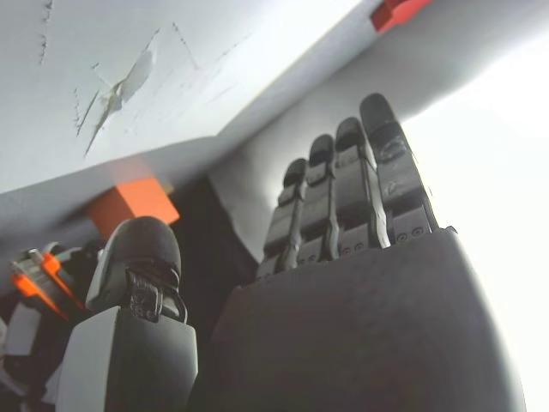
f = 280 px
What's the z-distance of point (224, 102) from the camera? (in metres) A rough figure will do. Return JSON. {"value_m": 0.23}
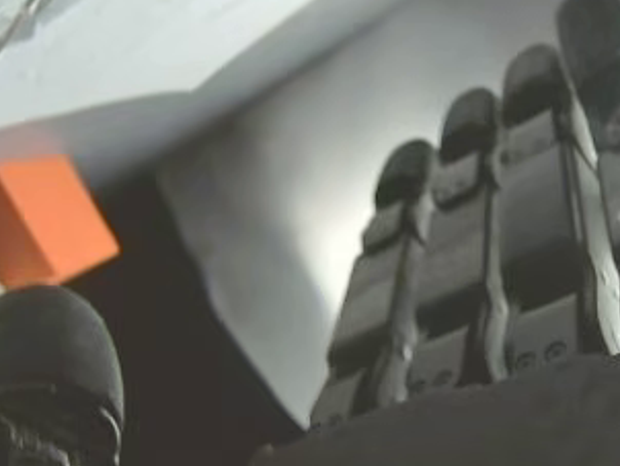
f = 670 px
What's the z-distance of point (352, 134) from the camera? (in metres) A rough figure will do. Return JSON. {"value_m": 0.49}
